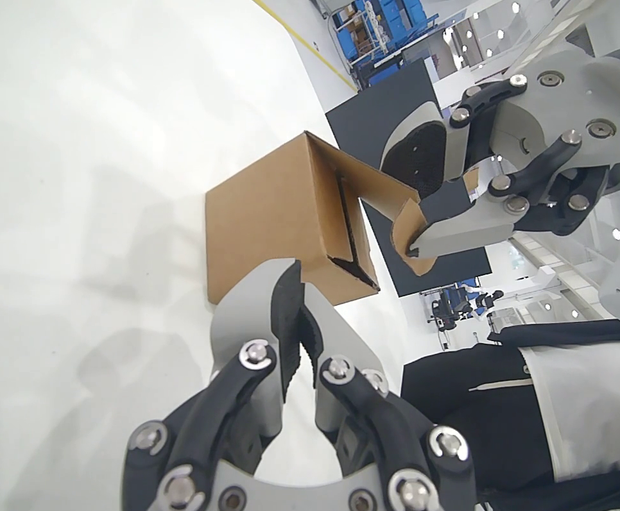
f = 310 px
- Tell me how far into the scene pixel column 582, row 413 sits, measured from the camera.
A. 0.583 metres
B. 0.274 metres
C. 2.636 metres
D. 1.240 metres
- A. 0.583 metres
- Can you tell if pixel column 17, row 75 is closer to the camera than pixel column 484, row 114?
A. Yes
B. No
- A. Yes
- Is pixel column 244, row 426 more than 0.046 metres from where the picture was taken?
A. Yes
B. No
- A. Yes
- How far from the camera would you say pixel column 596, row 109 is?
A. 0.415 metres
B. 0.696 metres
C. 0.147 metres
D. 0.247 metres
- C. 0.147 metres
- Which object, pixel column 541, row 5 or pixel column 29, row 19, has more distance to the camera?
A. pixel column 541, row 5
B. pixel column 29, row 19
- A. pixel column 541, row 5
- Between pixel column 541, row 5 and pixel column 17, row 75, what's the distance?
A. 55.714 metres
B. 30.741 metres
C. 9.359 metres
D. 16.962 metres
- C. 9.359 metres
